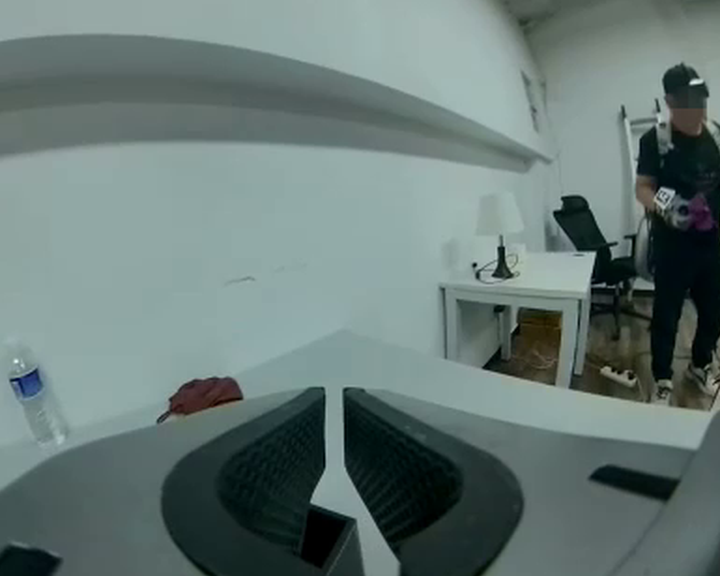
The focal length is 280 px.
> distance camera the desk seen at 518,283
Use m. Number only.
1.009
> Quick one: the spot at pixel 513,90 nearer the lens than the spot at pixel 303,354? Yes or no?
no
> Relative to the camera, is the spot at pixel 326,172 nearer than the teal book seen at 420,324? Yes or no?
can't see any teal book
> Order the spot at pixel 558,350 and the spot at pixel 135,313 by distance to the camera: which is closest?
spot at pixel 135,313
